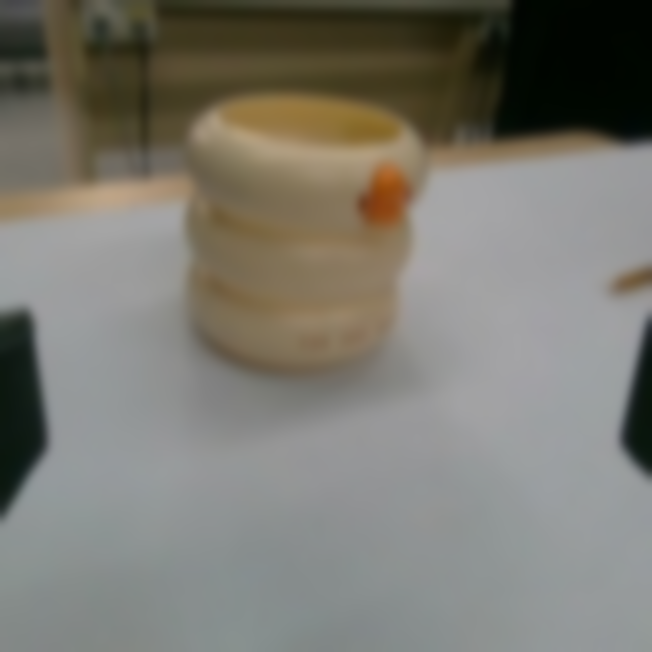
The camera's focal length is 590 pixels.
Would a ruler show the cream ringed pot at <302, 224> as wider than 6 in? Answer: no
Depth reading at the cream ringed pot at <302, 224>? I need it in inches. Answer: roughly 8.8 in
